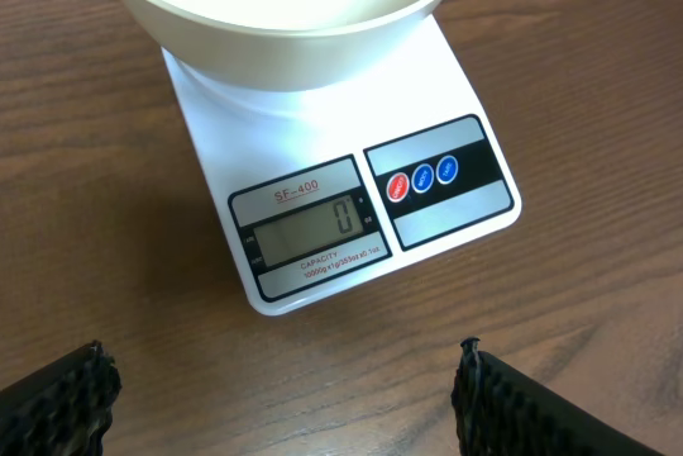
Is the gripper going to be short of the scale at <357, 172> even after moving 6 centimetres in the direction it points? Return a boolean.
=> True
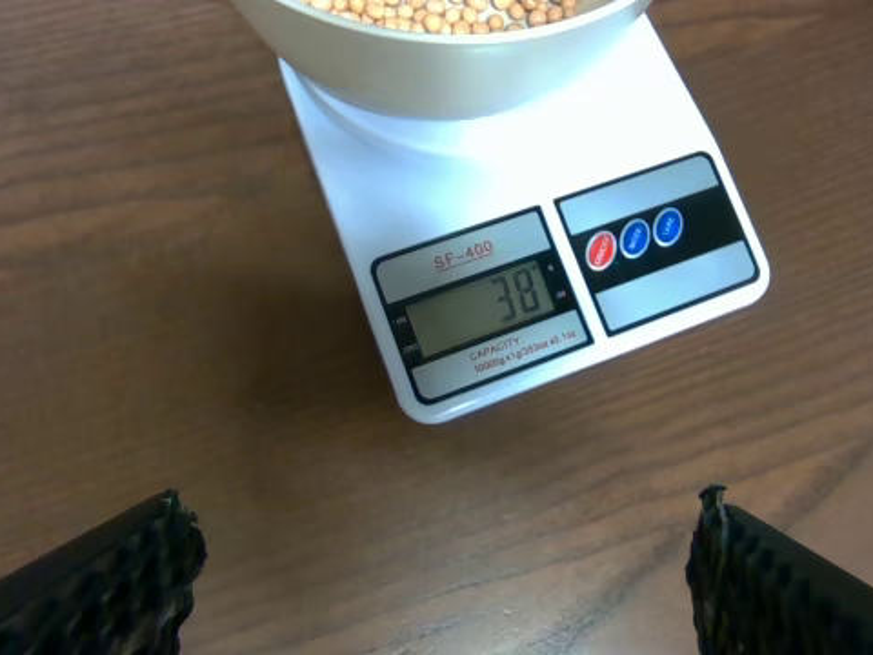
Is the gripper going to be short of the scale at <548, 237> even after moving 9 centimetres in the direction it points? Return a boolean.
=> True
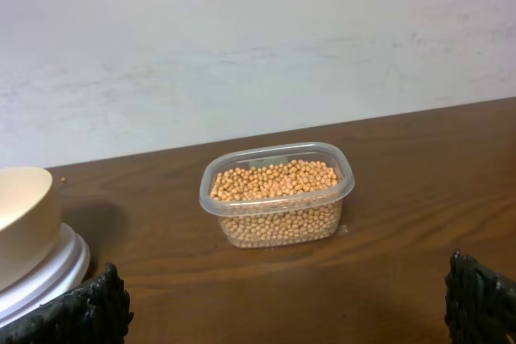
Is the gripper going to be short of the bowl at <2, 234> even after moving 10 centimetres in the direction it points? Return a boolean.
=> True
